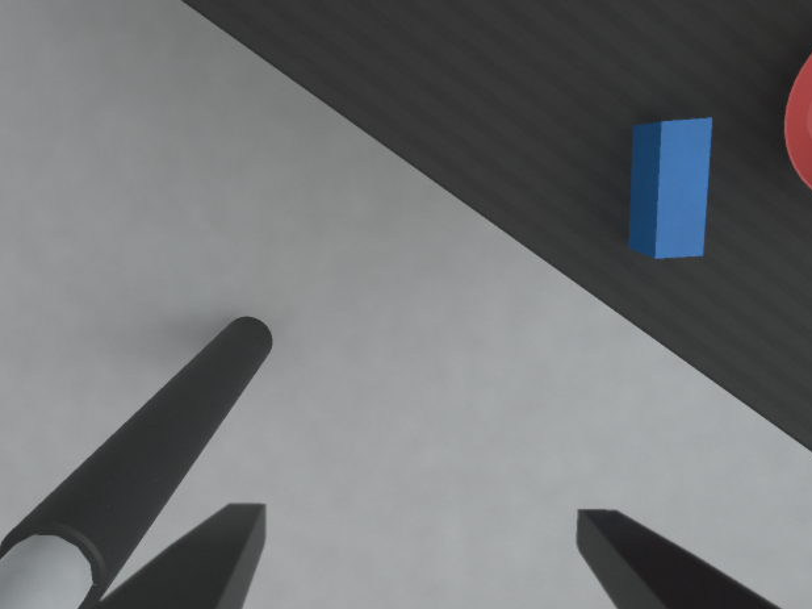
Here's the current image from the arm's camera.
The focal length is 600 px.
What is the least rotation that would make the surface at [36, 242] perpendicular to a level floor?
Approximately 90°

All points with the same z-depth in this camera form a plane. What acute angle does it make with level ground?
Approximately 13°

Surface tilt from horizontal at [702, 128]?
Approximately 0°

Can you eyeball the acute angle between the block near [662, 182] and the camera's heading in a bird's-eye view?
Approximately 2°

